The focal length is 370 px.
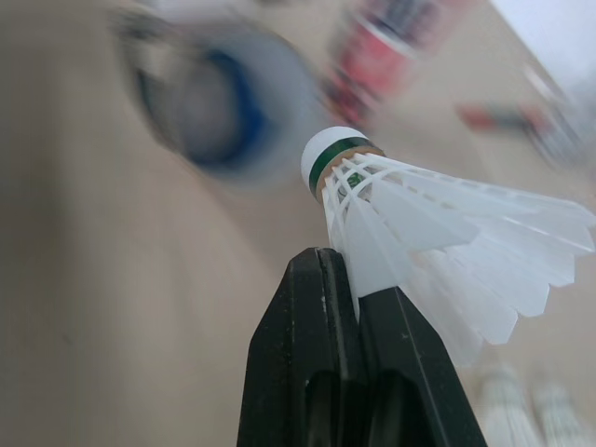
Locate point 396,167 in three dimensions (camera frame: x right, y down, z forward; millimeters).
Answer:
(28, -16, 103)

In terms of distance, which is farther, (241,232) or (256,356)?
(241,232)

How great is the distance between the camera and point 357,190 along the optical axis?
9.5 centimetres

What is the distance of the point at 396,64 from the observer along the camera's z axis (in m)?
0.279

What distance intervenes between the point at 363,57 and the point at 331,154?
0.726 feet

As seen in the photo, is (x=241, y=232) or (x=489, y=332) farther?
(x=241, y=232)

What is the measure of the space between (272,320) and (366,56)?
281 millimetres

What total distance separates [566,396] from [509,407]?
0.221 ft

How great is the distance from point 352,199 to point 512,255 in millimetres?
50

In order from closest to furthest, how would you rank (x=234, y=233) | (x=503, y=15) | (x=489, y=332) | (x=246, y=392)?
(x=246, y=392) < (x=489, y=332) < (x=234, y=233) < (x=503, y=15)

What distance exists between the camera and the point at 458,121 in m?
0.431

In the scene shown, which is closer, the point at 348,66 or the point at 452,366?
the point at 452,366

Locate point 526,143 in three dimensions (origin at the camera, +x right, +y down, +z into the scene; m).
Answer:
(0.298, -0.105, 0.469)

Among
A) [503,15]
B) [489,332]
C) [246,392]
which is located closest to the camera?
[246,392]

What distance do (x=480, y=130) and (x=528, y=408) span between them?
308 millimetres

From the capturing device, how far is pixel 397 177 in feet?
0.331

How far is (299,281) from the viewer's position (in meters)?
0.069

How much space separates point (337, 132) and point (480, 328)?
7.4 cm

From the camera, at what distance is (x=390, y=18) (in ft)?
0.878

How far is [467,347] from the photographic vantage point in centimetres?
10.6

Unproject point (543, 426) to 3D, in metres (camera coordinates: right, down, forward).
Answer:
(0.187, 0.155, 0.274)

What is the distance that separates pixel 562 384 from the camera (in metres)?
0.303

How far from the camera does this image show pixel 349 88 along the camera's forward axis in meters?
0.320
